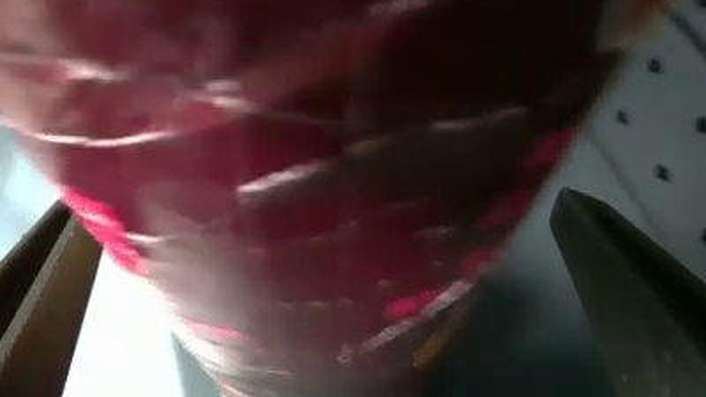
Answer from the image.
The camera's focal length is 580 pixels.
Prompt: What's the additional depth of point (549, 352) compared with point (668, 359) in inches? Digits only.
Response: 3.9

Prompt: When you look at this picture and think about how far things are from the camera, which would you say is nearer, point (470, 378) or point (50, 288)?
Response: point (50, 288)

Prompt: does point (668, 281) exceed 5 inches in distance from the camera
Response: no

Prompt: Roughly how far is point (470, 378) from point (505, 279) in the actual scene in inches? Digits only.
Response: 1.5

